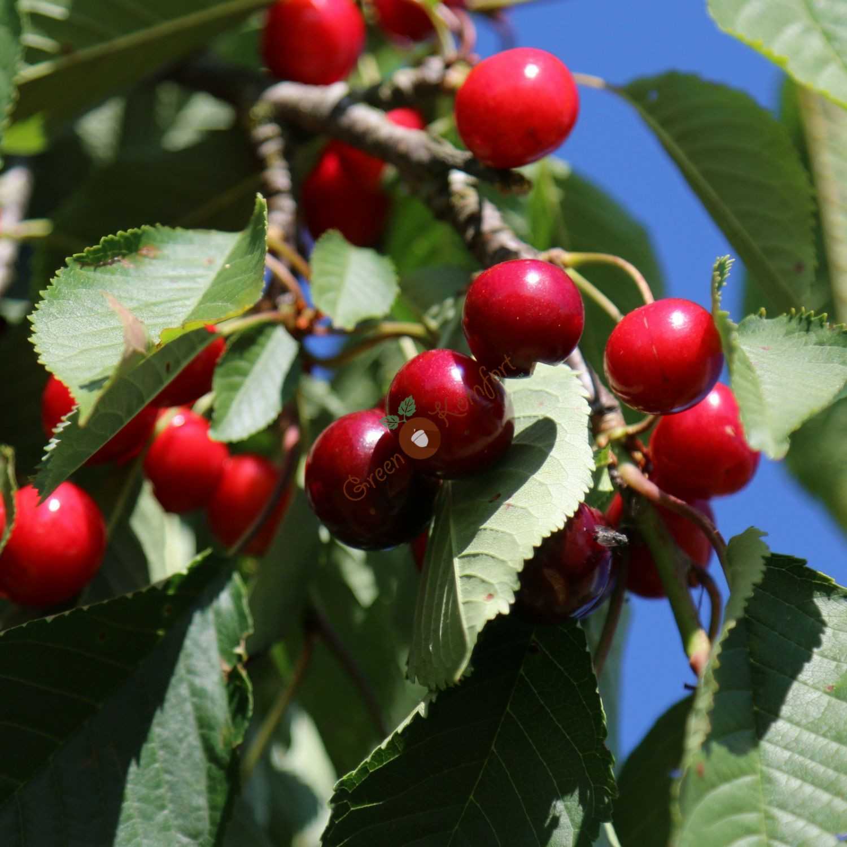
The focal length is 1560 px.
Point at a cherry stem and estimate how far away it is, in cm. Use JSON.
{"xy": [675, 587], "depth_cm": 25.1}
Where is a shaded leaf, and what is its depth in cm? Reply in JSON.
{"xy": [501, 523], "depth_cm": 23.3}
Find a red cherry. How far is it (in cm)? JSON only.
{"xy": [367, 484], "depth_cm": 24.4}
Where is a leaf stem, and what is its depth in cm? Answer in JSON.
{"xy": [279, 709], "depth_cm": 34.3}
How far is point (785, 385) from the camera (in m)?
0.224
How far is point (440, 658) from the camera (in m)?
0.228
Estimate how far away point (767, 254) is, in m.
0.321
